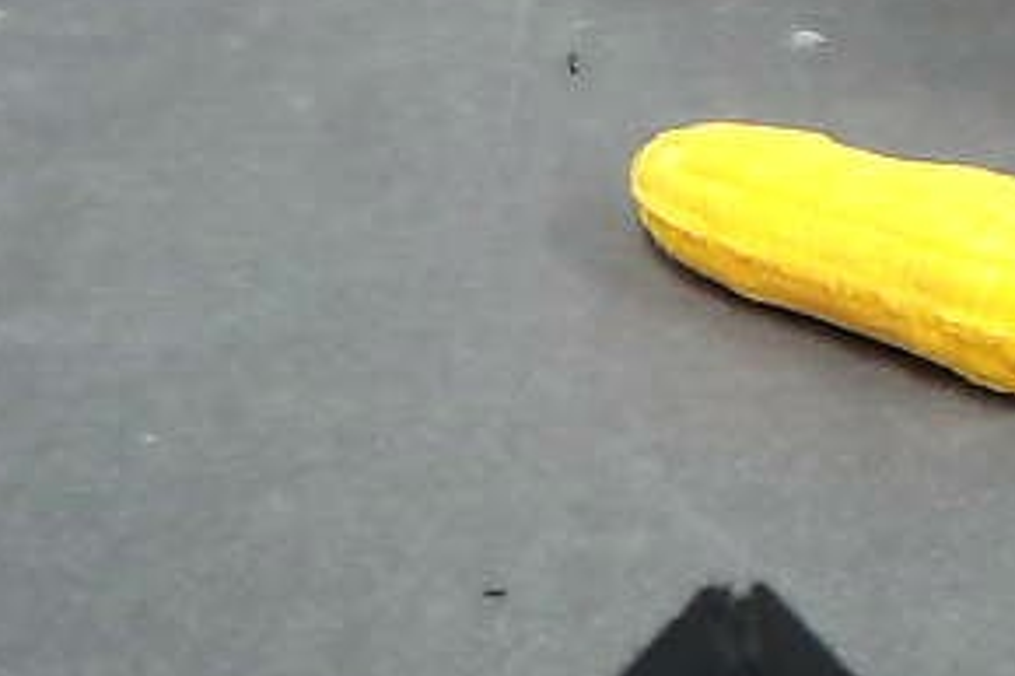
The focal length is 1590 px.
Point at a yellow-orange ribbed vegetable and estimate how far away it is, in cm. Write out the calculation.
Pixel: (1006, 278)
Opposite edges: (868, 335), (911, 162)
Apparent size = √((911 - 868)² + (335 - 162)²) = 178 px
Physical size ≈ 4.0 cm
Distance = focal length · physical size / apparent size = 1590 · 4.0 / 178 = 35.7 cm
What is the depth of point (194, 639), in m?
0.300
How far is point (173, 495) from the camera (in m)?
0.336
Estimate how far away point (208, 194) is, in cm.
44.8
